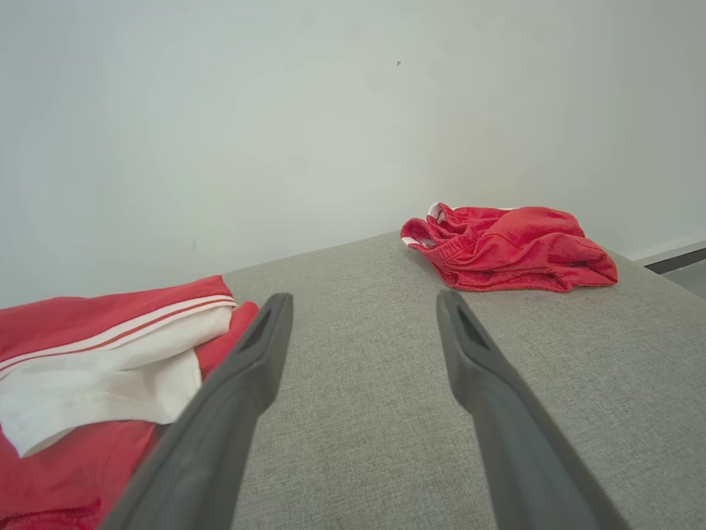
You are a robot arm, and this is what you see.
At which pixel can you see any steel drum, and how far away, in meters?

The camera can't see the steel drum from here.

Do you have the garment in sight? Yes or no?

yes

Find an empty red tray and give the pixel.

I can't find the empty red tray in this picture.

